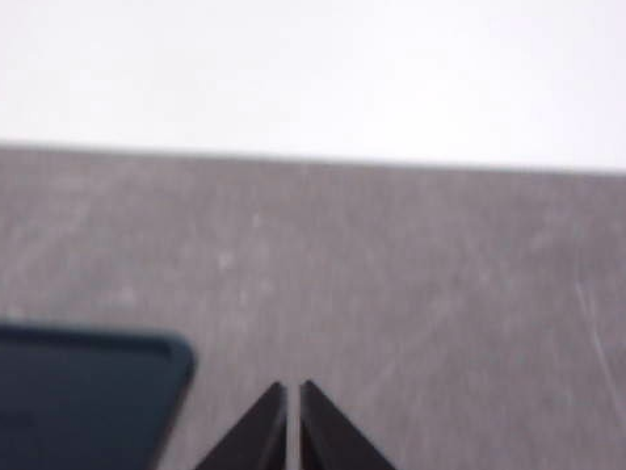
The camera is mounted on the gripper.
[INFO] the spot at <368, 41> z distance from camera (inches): 26.0
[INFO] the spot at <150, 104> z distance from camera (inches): 27.3
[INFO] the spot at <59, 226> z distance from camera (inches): 20.5
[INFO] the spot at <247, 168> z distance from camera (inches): 26.9
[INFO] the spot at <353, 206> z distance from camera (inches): 23.5
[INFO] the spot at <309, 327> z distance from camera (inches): 15.8
